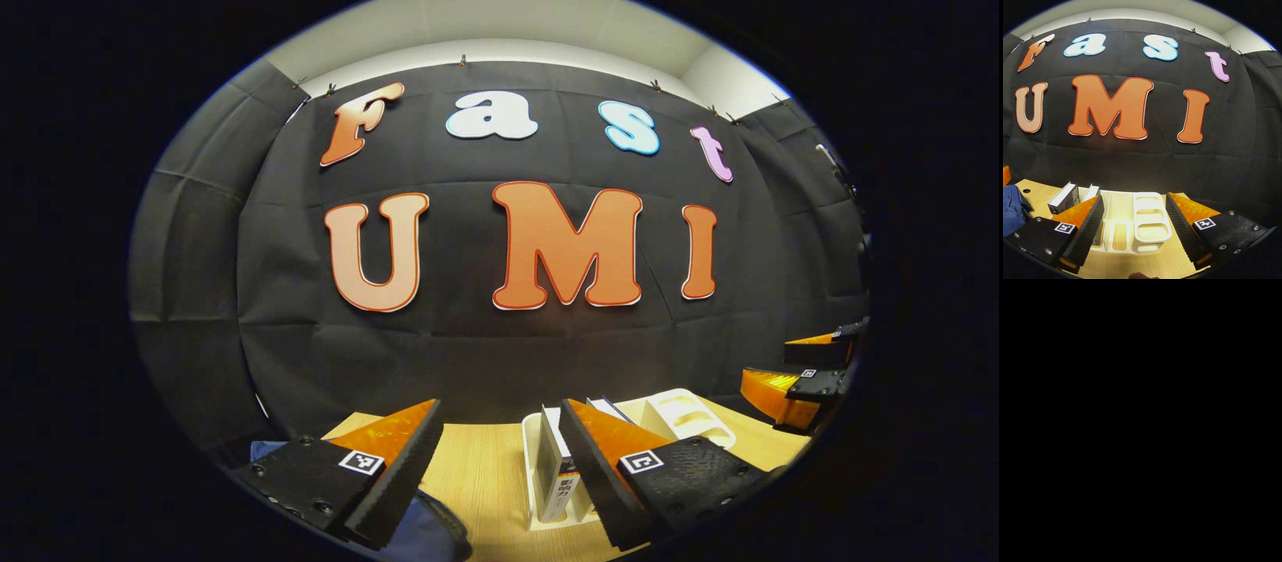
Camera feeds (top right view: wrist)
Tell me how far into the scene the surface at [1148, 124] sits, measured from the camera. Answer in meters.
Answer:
0.532 m, roughly.
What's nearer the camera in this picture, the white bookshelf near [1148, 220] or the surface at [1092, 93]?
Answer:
The white bookshelf near [1148, 220] is in front.
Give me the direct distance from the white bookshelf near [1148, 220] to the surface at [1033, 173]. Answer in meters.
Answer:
I'd say 0.742 m.
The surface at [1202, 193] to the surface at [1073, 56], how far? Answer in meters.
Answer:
It comes to 1.155 m.
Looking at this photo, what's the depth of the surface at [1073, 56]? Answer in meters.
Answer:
Estimated at 0.411 m.
